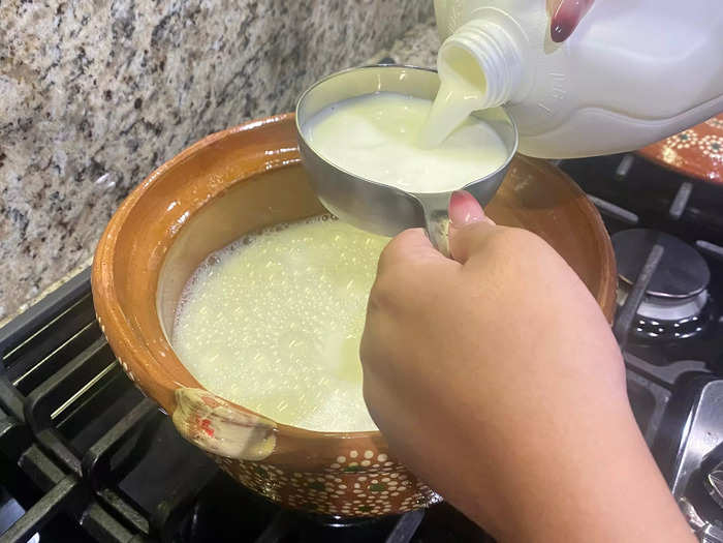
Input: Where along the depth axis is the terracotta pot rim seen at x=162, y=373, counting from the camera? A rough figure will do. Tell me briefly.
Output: Roughly 415 mm from the viewpoint.
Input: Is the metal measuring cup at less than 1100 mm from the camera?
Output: Yes
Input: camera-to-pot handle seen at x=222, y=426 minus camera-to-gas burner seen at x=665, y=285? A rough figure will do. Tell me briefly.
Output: Just about -185 mm.
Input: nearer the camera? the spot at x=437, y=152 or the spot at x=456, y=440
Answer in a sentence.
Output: That's the spot at x=456, y=440.
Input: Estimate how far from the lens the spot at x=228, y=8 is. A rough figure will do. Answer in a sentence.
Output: It's about 546 mm away.
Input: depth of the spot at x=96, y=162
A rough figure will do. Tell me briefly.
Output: Depth: 519 mm.
